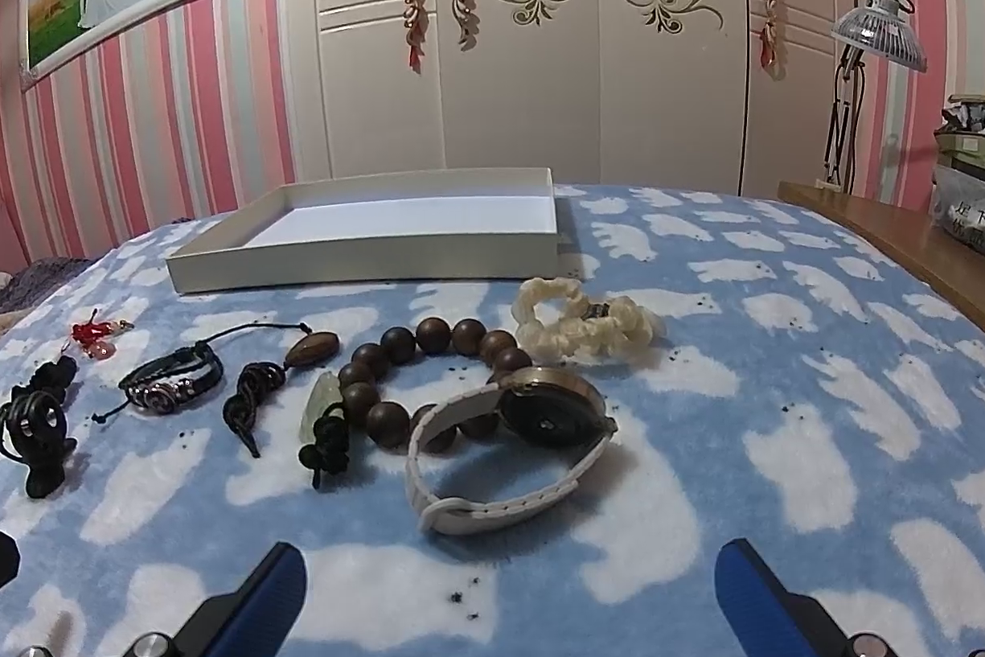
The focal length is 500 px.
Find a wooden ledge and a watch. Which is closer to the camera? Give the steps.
Wooden ledge: at (897, 238), depth ≈ 49.8 cm
Watch: at (544, 404), depth ≈ 18.2 cm
Comparison: 18.2 < 49.8
Answer: watch
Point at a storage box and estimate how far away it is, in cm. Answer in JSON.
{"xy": [495, 245], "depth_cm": 32.6}
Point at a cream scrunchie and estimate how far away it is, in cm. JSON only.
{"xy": [602, 329], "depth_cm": 23.5}
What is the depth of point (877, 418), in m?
0.21
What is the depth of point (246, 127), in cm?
156.1
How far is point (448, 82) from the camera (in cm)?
104.9
